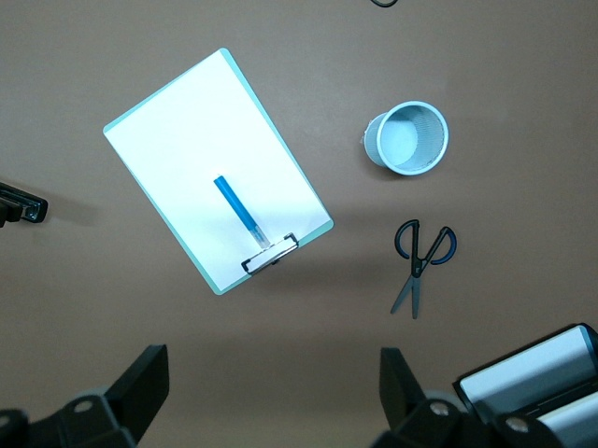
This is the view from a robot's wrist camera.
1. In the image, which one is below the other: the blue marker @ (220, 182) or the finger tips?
The finger tips
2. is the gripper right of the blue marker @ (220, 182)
Yes
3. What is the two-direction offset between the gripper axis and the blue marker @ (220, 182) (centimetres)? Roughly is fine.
Left by 11 cm; up by 8 cm
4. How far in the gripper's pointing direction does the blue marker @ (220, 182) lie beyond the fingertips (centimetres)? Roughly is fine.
39 cm
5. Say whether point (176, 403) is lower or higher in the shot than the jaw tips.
Lower
